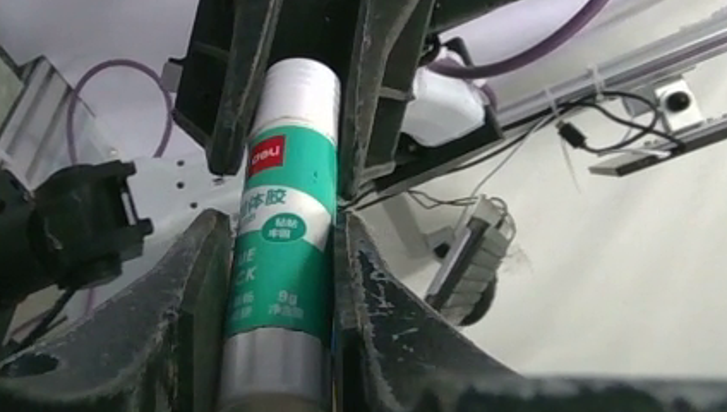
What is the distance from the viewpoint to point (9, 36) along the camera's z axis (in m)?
0.76

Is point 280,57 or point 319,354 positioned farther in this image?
point 280,57

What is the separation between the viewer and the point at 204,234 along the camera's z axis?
128 mm

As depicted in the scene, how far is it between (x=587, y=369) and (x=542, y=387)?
1.66m

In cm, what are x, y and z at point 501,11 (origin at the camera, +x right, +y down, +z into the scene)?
(16.1, -23.0, 86.6)

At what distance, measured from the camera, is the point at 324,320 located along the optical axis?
9.1 centimetres

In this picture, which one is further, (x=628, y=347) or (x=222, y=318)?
(x=628, y=347)

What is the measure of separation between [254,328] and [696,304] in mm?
1543

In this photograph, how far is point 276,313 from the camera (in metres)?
0.09

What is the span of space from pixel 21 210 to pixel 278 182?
544mm

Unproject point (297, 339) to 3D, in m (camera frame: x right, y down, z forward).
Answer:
(-0.008, 0.015, 0.086)

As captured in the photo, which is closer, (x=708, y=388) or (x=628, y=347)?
(x=708, y=388)

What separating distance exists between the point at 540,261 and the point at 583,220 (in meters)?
0.11

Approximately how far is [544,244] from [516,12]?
1.818ft

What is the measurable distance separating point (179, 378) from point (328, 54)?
17.1cm

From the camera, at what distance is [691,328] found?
152.7 centimetres

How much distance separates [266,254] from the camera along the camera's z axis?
4.57 inches

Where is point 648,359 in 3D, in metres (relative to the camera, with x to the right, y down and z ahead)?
(0.582, 0.311, 1.592)

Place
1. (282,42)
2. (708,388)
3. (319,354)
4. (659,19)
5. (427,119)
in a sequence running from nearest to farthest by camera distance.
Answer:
(708,388) → (319,354) → (282,42) → (427,119) → (659,19)

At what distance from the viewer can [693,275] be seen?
141.6cm

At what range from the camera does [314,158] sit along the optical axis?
0.15 metres

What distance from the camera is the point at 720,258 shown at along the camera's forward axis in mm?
1391

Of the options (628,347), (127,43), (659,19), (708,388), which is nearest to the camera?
(708,388)
